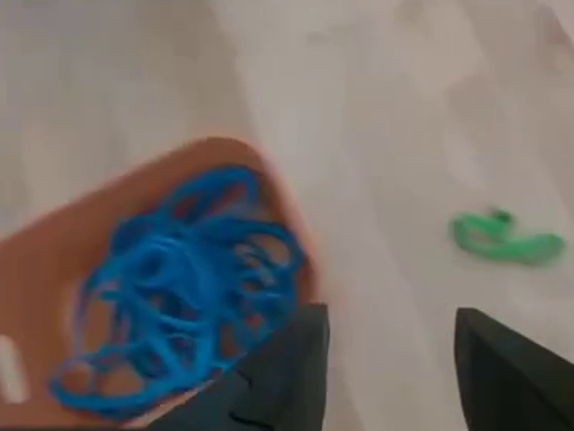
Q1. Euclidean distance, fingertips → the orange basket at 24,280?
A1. 0.221 metres.

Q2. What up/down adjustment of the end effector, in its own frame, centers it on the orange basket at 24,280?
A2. Down by 0.050 metres.

